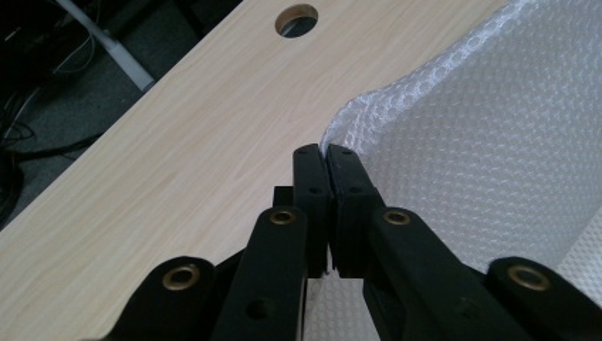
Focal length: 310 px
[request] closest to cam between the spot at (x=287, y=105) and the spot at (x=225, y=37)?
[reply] spot at (x=287, y=105)
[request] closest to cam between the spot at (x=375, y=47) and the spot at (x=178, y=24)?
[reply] spot at (x=375, y=47)
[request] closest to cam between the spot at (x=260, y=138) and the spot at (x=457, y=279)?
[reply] spot at (x=457, y=279)
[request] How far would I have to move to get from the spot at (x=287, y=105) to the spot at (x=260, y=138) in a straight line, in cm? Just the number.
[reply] 4.1
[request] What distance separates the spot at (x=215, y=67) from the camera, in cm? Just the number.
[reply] 33.3
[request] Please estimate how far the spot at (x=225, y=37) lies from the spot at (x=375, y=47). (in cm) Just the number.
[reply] 16.9
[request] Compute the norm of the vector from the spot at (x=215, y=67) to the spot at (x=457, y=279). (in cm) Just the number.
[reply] 33.1
